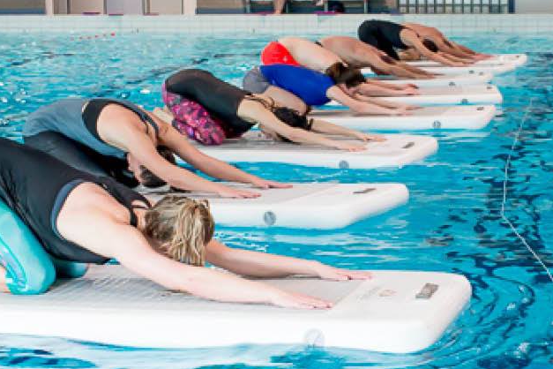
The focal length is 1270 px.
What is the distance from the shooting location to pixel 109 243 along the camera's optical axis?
4336 mm

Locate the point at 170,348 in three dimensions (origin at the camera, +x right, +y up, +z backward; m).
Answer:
(-0.37, -0.58, -4.49)

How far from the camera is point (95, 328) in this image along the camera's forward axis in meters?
4.53

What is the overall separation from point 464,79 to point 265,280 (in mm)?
9036

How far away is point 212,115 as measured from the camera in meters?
8.82

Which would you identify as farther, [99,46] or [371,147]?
[99,46]

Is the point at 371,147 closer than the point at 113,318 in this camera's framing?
No

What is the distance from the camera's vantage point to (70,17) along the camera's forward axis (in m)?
23.2

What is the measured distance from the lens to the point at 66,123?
21.4ft

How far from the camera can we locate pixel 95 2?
2651 cm

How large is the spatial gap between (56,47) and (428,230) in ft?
46.5

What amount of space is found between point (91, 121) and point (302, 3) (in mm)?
18811

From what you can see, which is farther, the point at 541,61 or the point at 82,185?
the point at 541,61

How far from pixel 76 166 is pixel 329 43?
6.35 metres

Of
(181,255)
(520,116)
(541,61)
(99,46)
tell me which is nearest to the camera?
(181,255)

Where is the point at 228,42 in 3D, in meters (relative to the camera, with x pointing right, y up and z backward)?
(-0.78, 2.31, -20.67)

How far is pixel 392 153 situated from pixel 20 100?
18.8 ft

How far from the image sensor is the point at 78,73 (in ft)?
51.6

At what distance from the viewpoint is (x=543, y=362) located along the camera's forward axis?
451 centimetres

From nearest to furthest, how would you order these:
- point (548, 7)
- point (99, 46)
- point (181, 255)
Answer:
point (181, 255)
point (99, 46)
point (548, 7)

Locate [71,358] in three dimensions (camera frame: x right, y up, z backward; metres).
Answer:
(-0.72, -0.61, -4.45)

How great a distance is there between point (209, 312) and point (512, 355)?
1.09 meters

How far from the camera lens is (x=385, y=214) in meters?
7.06
